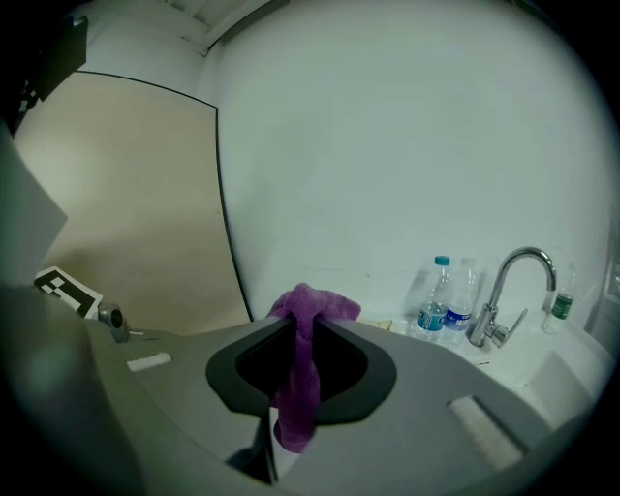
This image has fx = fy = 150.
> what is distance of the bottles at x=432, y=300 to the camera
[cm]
27.3
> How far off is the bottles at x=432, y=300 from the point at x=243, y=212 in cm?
66.3
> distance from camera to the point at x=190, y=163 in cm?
45.8
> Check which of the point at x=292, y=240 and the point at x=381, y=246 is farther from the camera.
point at x=292, y=240
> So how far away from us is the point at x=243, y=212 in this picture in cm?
53.9
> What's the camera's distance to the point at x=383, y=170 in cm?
32.1
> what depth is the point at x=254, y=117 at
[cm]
45.8
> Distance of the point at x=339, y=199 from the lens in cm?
38.1
